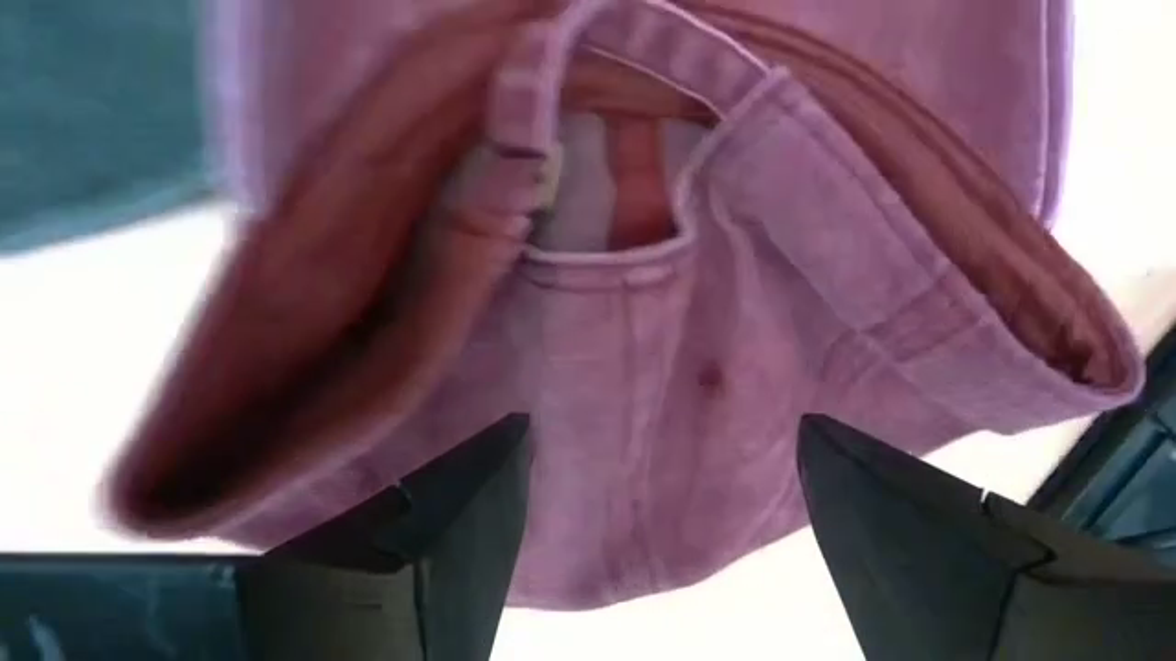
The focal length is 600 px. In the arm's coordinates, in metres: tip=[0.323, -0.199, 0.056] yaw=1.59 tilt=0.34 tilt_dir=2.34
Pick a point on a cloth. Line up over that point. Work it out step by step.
Cloth: pixel (859, 291)
Where the gripper would land: (595, 396)
Error right in the picture ≈ 0.058 m
Error up in the picture ≈ 0.026 m
Picture right, in the arm's axes = (cos(yaw), sin(yaw)) = (cos(1.59), sin(1.59)) = (-0.019, 1.000)
Picture up, in the arm's axes = (-sin(yaw), cos(yaw)) = (-1.000, -0.019)
Move = error right × picture right + error up × picture up = 0.058 × (-0.019, 1.000) + 0.026 × (-1.000, -0.019) = (-0.027, 0.058) m
Goal = tip + move = (0.323, -0.199) + (-0.027, 0.058) = (0.296, -0.141) m
Distance to move = √((-0.027)² + 0.058²) = 0.064 m
Lined up before moving (within 0.02 m)? 0.064 ≥ 0.02, so no
